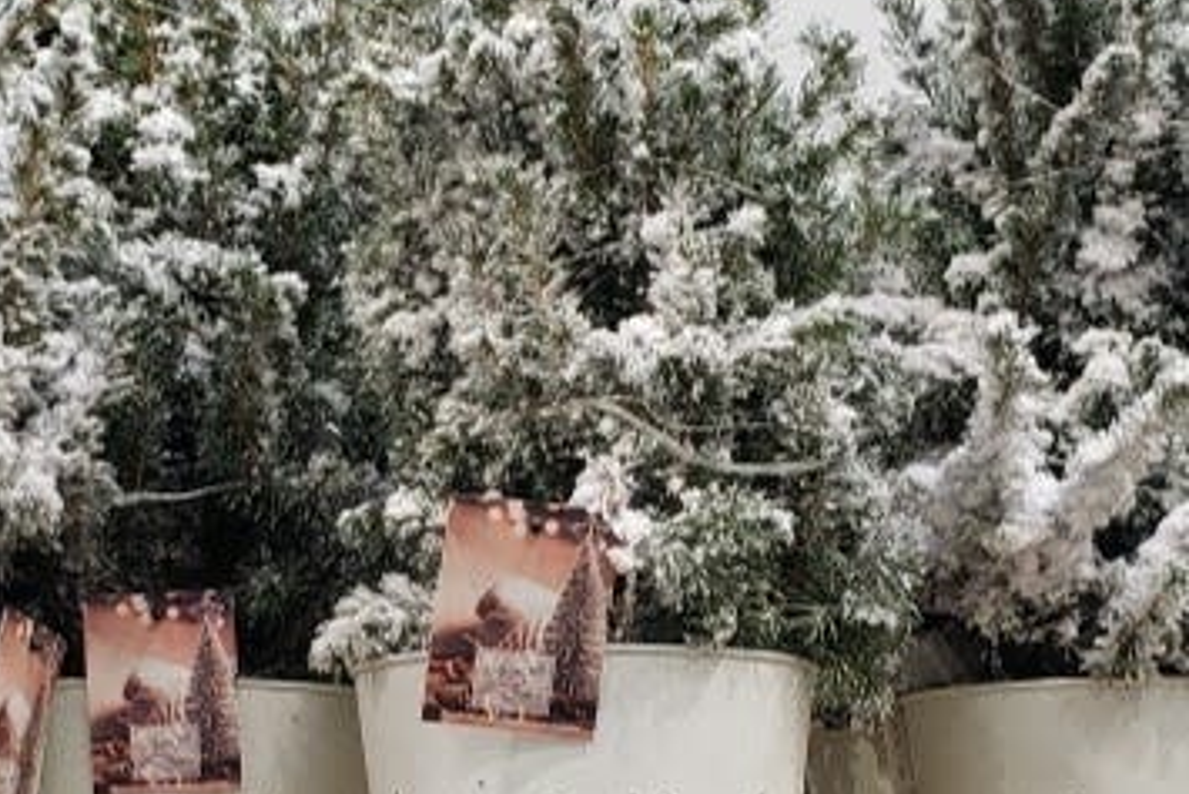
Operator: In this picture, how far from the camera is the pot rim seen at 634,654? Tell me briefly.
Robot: Roughly 2.05 m.
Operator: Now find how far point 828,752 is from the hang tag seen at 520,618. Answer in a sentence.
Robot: It comes to 0.34 m.
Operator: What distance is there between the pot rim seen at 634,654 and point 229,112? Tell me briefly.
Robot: Around 0.49 m.
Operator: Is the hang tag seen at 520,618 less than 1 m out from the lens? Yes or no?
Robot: No
